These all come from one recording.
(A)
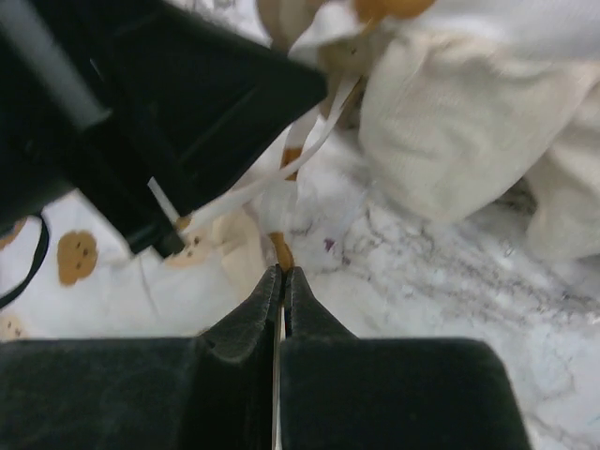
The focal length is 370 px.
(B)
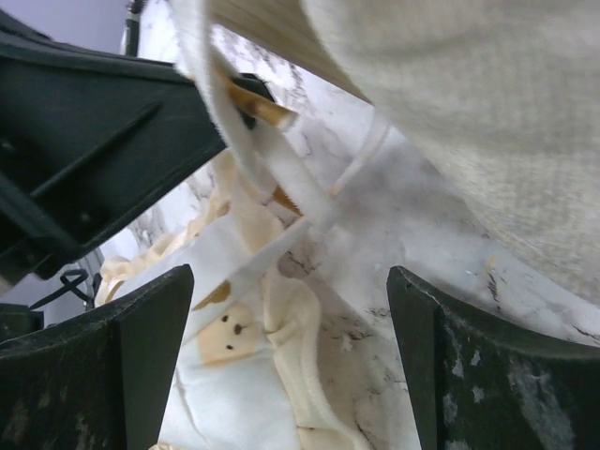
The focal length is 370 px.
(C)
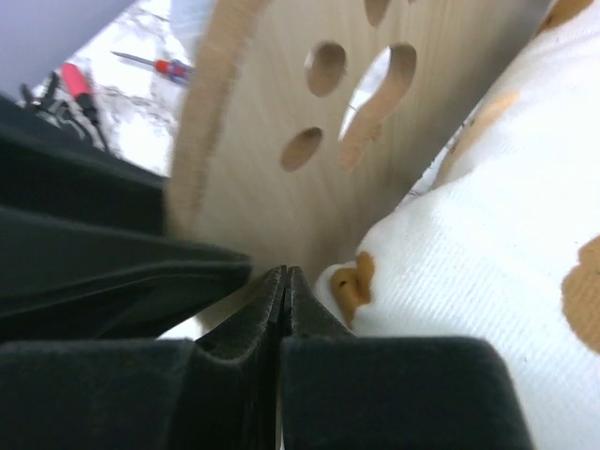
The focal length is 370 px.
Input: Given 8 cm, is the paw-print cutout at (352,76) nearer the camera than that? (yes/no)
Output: no
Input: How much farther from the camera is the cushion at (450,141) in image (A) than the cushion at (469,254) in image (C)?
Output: 5.7 cm
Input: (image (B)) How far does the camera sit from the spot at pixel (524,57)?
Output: about 5.3 cm
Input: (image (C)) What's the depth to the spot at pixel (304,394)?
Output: about 3.0 cm
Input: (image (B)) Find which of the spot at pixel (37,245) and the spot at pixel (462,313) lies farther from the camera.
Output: the spot at pixel (37,245)
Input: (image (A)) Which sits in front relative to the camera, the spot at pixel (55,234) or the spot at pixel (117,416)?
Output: the spot at pixel (117,416)
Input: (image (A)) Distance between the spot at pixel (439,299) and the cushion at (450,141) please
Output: about 12.6 cm
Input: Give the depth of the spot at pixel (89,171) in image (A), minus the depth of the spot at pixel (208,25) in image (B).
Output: 2.7 cm
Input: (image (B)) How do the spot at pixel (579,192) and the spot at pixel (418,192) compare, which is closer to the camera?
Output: the spot at pixel (579,192)
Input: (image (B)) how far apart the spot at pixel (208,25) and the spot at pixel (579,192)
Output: about 7.5 cm
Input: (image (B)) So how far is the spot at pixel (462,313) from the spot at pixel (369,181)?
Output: about 10.3 cm
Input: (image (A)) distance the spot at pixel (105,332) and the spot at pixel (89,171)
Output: about 18.5 cm
